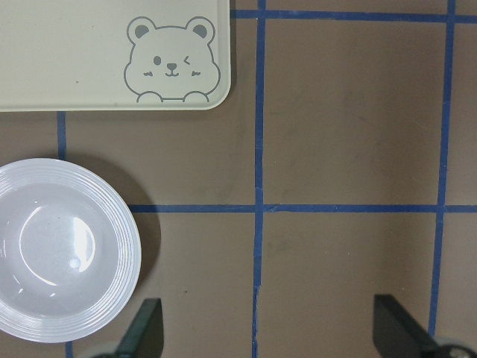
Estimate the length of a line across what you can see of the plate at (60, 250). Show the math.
True size: about 21.8 cm
Edge pixels: (70, 162), (70, 341)
Size in the image = 341 - 162 = 179 px
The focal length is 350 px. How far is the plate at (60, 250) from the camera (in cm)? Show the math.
Distance = focal length * true size / size in the image = 350 * 21.8 / 179 = 42.6 cm
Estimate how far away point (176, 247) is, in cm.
44.3
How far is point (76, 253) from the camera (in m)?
0.434
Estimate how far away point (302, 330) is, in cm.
45.9
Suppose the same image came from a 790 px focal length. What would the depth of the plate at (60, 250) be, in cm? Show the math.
Distance = focal length * true size / size in the image = 790 * 21.8 / 179 = 96.2 cm
